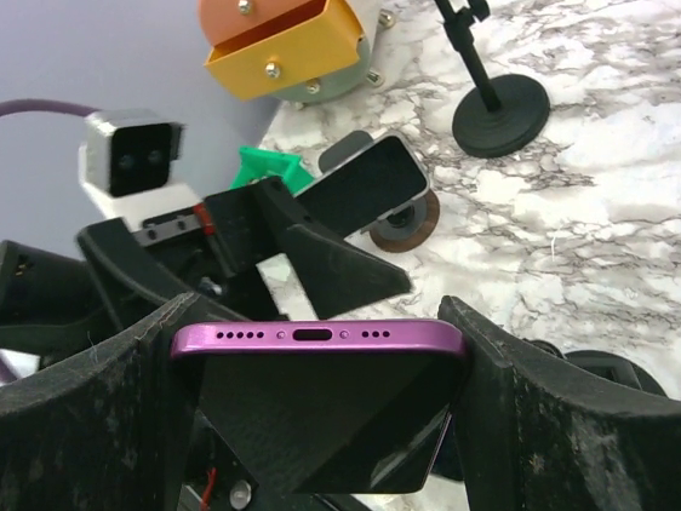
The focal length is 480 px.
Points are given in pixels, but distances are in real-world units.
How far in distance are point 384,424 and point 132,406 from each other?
0.063 metres

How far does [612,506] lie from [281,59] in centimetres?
64.4

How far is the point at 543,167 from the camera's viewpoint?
50.5cm

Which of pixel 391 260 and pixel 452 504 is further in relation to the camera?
pixel 391 260

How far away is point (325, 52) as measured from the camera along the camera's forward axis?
60.1 centimetres

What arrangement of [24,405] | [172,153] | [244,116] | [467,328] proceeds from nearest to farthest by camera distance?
[24,405] → [467,328] → [172,153] → [244,116]

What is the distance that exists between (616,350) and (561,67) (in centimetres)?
33.5

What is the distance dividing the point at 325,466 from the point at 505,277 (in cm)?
37.7

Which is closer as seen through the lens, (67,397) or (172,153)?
(67,397)

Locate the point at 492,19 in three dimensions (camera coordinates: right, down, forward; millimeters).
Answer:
(208, -322, 638)

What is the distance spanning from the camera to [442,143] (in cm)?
59.6

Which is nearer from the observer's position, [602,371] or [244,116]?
[602,371]

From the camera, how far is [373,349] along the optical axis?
101mm

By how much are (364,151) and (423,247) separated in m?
0.133

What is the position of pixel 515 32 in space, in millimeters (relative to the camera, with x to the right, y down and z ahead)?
(228, -291, 607)

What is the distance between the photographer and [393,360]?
0.103m

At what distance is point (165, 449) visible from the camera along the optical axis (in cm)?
11.1

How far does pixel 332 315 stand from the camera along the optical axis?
0.990 feet

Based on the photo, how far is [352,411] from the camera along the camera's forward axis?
0.121 metres

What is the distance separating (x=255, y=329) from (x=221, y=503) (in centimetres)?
53.7

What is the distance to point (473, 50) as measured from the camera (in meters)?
0.480

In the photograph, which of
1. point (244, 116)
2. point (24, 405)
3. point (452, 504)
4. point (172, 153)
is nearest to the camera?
point (24, 405)

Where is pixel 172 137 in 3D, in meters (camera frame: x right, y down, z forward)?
(-0.097, -0.068, 0.272)
